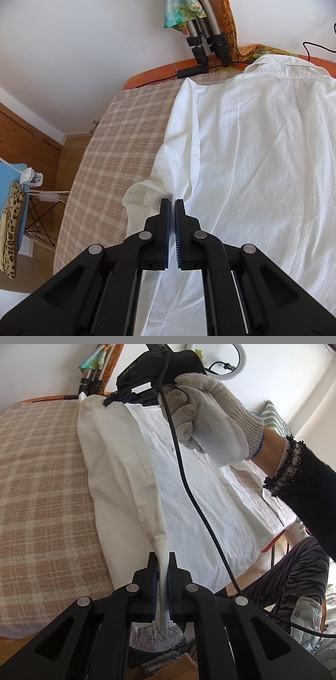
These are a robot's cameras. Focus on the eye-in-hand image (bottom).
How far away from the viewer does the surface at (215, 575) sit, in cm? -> Approximately 19.8 centimetres.
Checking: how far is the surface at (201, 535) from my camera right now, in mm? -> Approximately 222 millimetres.
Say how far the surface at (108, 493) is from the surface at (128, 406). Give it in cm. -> Approximately 40.8 centimetres.
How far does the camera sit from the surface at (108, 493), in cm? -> Approximately 16.7 centimetres.
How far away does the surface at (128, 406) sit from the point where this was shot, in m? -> Approximately 0.416 metres.
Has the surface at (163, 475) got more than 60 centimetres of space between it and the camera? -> No.
